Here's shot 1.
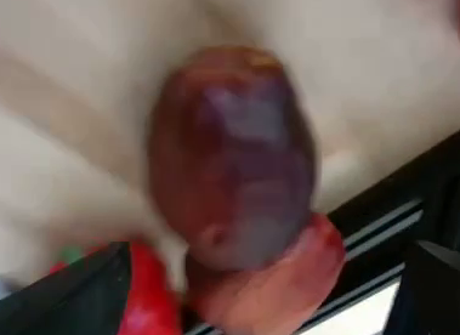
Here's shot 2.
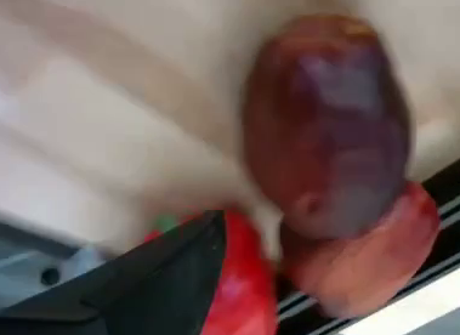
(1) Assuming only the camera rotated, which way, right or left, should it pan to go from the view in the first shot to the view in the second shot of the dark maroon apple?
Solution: Left
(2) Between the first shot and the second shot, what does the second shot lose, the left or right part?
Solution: Right
